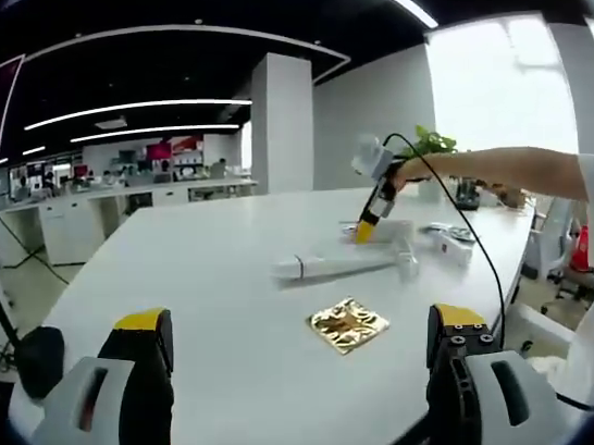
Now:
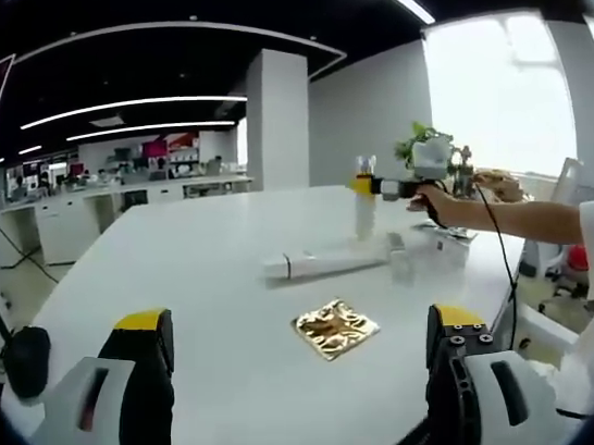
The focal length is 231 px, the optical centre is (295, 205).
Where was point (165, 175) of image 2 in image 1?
[170, 178]
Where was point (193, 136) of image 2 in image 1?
[197, 139]
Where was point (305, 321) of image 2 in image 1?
[319, 318]
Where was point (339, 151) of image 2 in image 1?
[343, 155]
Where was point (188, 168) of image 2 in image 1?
[192, 171]
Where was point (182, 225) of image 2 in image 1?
[190, 227]
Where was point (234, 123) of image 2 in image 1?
[238, 126]
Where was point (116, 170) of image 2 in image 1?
[120, 172]
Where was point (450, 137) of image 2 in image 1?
[454, 142]
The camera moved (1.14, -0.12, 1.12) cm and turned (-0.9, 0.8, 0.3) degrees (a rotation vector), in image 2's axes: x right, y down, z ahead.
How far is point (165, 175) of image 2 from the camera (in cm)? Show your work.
In image 1: (170, 178)
Lens distortion: too large to triangulate
Estimated depth ≈ 390.8 cm
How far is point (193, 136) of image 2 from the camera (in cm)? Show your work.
In image 1: (197, 139)
Lens distortion: too large to triangulate
Estimated depth ≈ 498.8 cm
